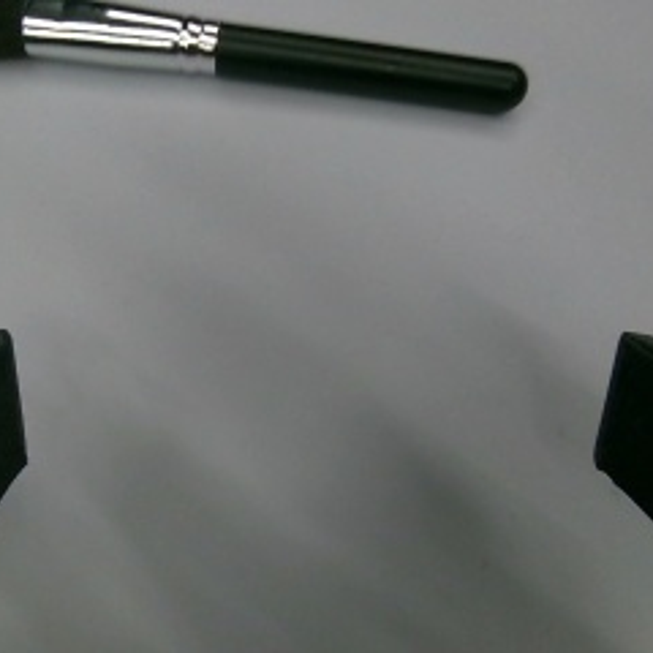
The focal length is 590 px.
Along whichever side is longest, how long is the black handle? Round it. Approx. 7 centimetres.
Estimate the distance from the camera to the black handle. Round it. Approx. 14 centimetres.
